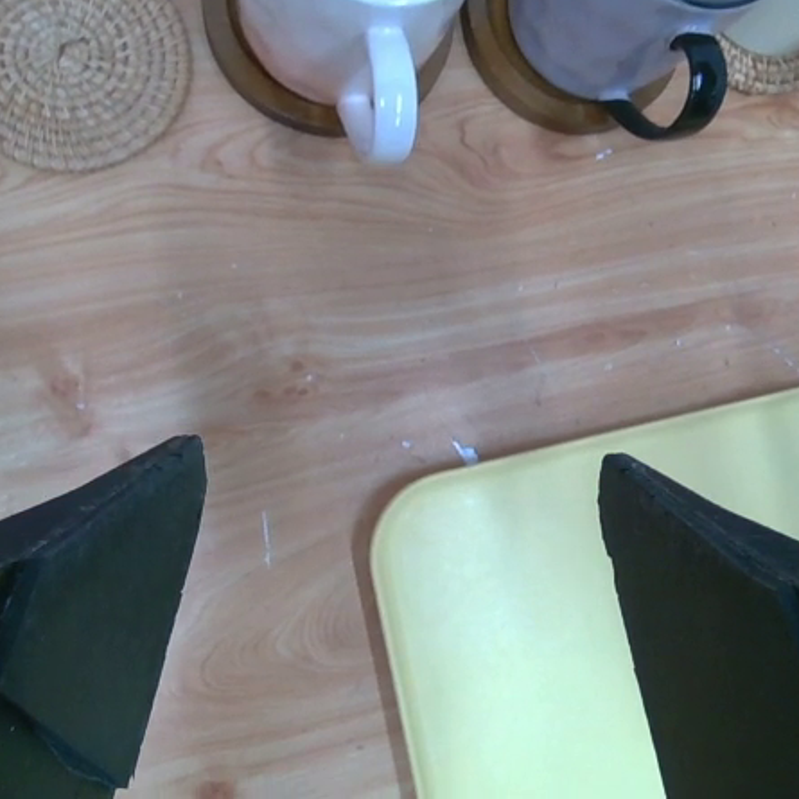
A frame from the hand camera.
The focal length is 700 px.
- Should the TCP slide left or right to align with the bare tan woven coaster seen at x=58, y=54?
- Left.
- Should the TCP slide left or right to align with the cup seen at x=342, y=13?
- Left.
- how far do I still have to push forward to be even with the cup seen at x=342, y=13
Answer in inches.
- ~5.8in.
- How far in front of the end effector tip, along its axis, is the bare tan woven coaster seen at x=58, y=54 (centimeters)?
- ~19.4cm.
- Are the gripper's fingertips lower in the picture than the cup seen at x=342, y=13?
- Yes.
